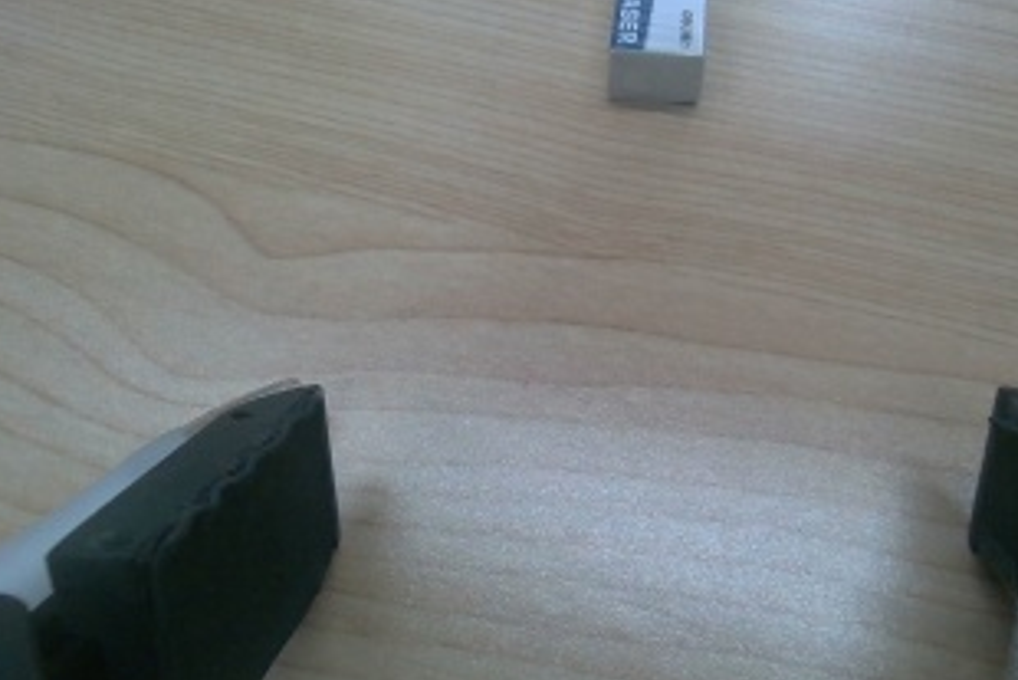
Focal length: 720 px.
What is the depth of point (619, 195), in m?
0.127
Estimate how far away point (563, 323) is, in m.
0.115
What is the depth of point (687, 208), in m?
0.126
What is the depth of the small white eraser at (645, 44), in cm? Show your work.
Real size ≈ 1.7 cm
Opposite edges: (612, 44), (704, 44)
Apparent size = 704 − 612 = 92 px
Distance from the camera = focal length × real size / apparent size = 720 × 1.7 / 92 = 13.3 cm
